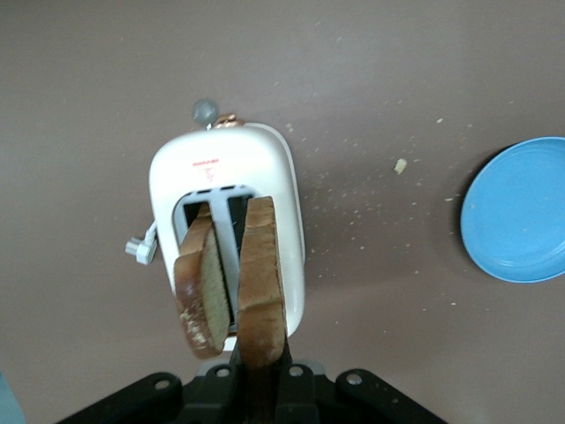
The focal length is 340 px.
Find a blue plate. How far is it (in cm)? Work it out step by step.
Location: (513, 215)
Endpoints: (512, 147), (512, 281)
Span in the image = 281 - 147 = 134 px
True span ≈ 18.5 cm
Depth = focal length · true span / span in the image = 340 · 18.5 / 134 = 46.9 cm
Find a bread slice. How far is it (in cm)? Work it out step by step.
Location: (203, 306)
Endpoints: (189, 227), (211, 356)
Span in the image = √((211 - 189)² + (356 - 227)²) = 131 px
True span ≈ 10.8 cm
Depth = focal length · true span / span in the image = 340 · 10.8 / 131 = 28.0 cm
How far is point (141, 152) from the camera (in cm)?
45.4
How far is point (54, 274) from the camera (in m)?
0.50
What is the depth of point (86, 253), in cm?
49.3
